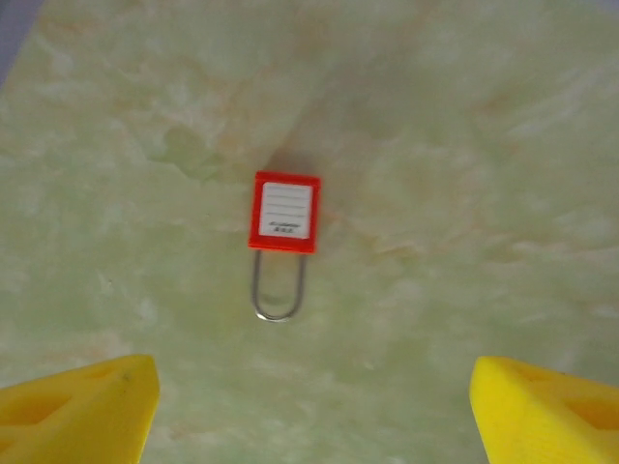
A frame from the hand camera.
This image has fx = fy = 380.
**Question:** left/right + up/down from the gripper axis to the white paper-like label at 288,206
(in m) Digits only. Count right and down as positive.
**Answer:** (-0.016, 0.021)

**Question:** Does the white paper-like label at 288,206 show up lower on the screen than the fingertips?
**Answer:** no

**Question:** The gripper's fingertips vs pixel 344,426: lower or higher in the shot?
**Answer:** higher

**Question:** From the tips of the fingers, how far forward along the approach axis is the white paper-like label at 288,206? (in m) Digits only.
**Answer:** 0.129

